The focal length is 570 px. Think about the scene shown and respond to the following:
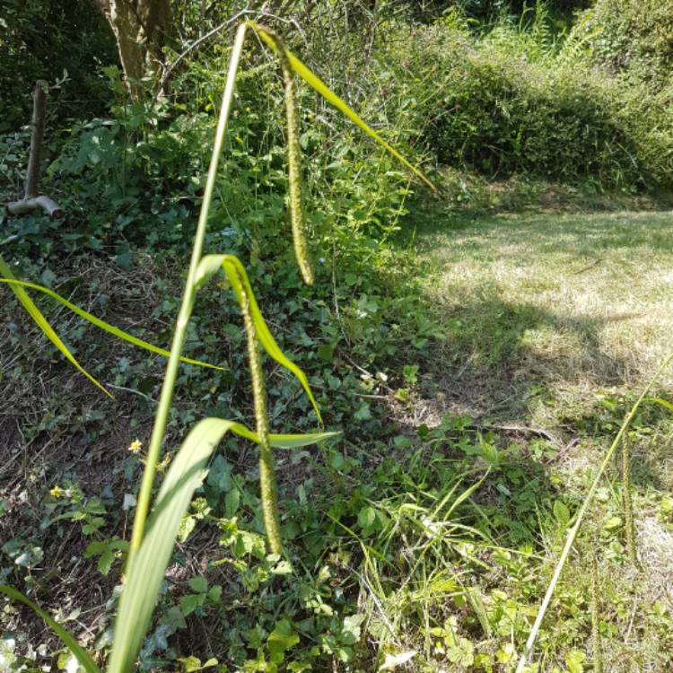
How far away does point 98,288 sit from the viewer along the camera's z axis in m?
2.57

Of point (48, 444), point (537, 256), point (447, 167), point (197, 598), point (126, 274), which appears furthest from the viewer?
point (447, 167)

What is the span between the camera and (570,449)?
79.7 inches

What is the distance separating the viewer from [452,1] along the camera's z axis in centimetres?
754

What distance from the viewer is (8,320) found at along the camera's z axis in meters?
2.42

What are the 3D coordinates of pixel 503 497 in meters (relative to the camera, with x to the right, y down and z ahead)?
(0.56, 0.54, 1.88)

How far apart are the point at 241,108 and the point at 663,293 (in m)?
2.48

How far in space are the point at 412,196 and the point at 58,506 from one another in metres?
4.08

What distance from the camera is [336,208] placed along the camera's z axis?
3.03 metres

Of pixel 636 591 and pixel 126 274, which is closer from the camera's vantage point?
pixel 636 591

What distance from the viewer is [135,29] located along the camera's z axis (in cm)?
337

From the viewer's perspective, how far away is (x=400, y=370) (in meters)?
2.43

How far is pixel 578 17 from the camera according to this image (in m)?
9.54

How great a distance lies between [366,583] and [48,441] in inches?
50.1

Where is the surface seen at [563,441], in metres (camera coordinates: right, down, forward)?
(0.83, 0.38, 2.07)

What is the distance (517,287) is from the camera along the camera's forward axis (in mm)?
3066

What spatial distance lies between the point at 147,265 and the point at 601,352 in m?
2.10

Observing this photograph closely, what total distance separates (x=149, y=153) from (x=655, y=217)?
426cm

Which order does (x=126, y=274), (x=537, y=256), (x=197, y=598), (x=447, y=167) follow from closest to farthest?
1. (x=197, y=598)
2. (x=126, y=274)
3. (x=537, y=256)
4. (x=447, y=167)

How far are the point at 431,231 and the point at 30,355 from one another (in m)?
3.22

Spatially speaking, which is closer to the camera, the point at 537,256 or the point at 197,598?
the point at 197,598

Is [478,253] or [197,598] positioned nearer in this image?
[197,598]

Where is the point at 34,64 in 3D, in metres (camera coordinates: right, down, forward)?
(-2.04, -1.84, 3.82)
